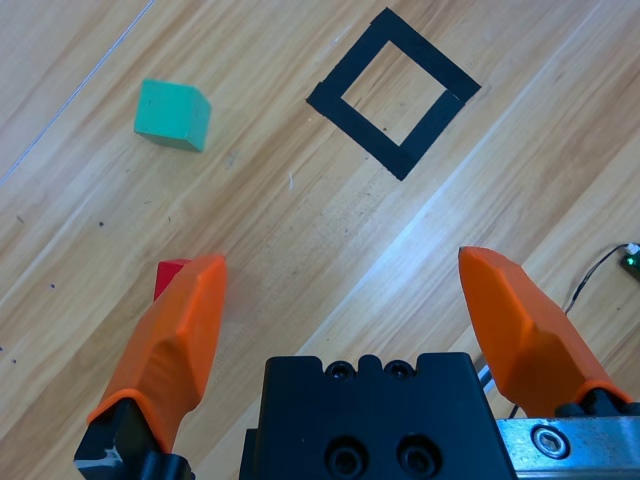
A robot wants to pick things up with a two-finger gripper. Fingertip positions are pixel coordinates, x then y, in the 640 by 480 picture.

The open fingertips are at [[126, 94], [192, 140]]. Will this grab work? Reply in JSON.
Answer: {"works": false, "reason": "finger_hits_object"}

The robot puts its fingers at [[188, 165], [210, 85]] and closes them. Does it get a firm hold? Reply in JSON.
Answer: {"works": true}

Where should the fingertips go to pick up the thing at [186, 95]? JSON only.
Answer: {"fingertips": [[132, 106], [228, 138]]}

